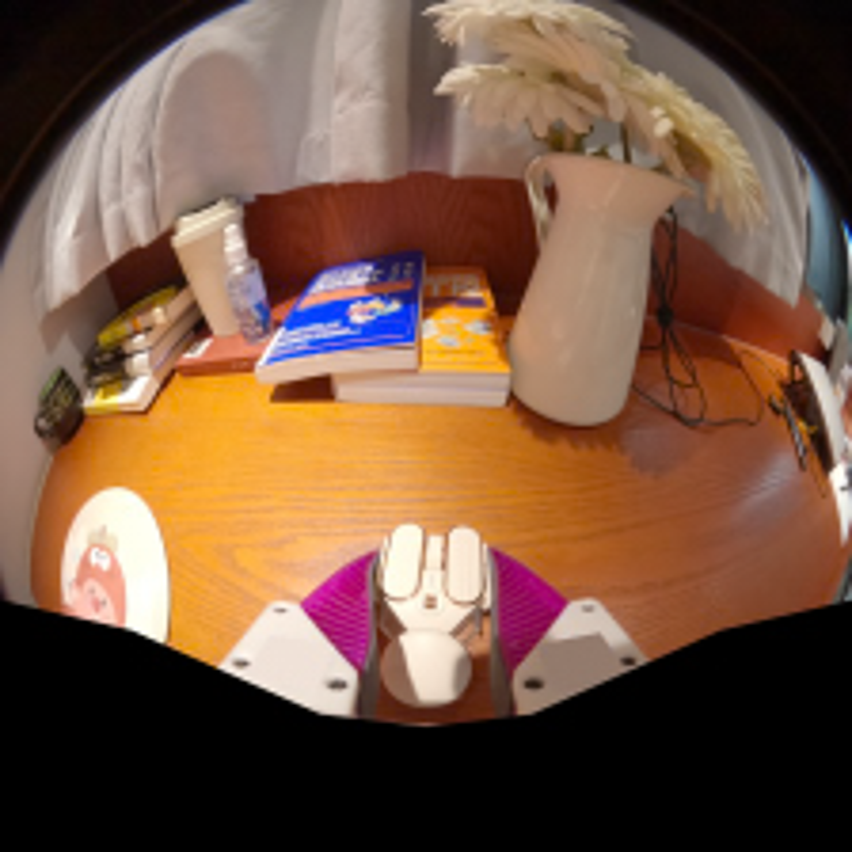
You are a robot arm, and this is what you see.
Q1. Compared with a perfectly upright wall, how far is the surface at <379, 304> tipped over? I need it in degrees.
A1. 84 degrees

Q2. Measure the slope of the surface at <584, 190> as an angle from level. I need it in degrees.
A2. 62 degrees

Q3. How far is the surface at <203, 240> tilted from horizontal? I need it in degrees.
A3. 81 degrees

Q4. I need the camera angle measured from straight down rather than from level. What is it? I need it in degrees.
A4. 41 degrees

